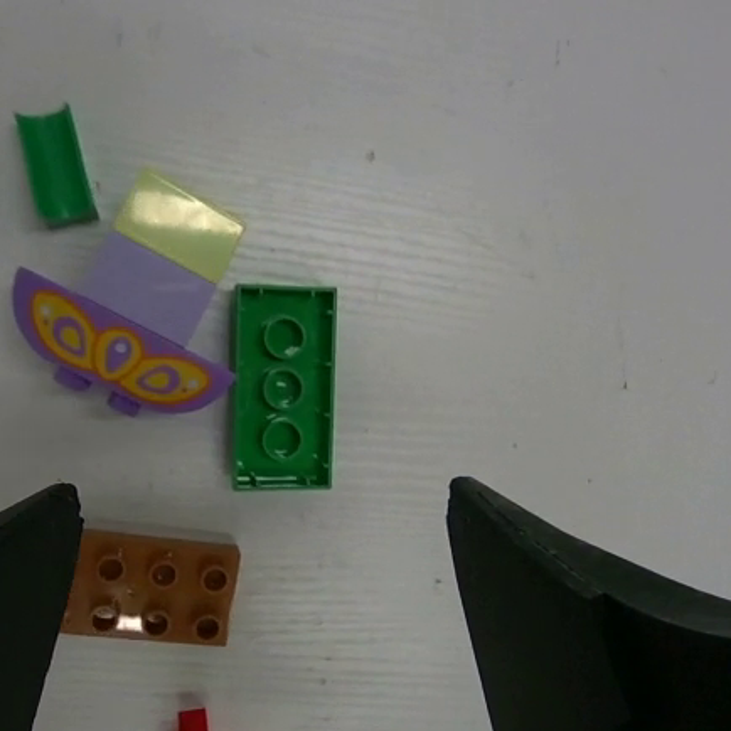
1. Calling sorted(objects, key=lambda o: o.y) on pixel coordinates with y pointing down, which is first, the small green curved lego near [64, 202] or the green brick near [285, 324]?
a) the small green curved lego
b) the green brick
a
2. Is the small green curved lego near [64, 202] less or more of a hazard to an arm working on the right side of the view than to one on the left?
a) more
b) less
b
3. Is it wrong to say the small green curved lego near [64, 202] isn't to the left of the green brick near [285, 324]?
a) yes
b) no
a
